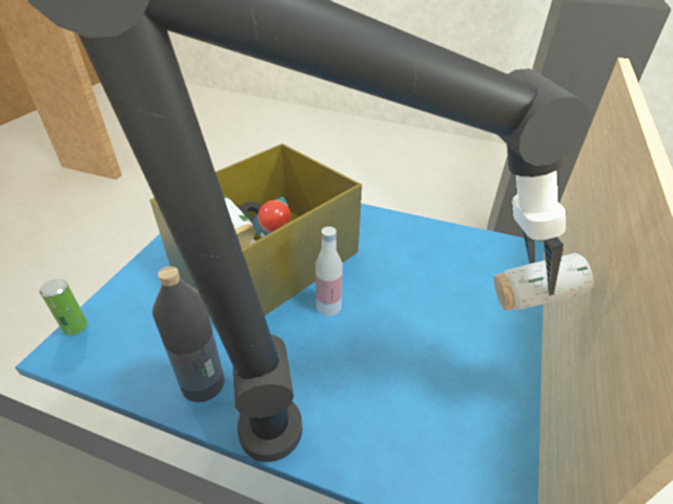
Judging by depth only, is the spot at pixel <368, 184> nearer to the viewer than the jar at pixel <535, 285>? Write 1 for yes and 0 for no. 0
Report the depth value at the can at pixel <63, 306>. About 95.3 centimeters.
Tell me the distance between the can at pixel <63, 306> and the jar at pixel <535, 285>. About 92.4 centimeters.
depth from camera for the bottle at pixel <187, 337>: About 76.5 centimeters.
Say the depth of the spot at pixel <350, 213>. About 112.3 centimeters.
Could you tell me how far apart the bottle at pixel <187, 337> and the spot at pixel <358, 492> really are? About 39.2 centimeters.
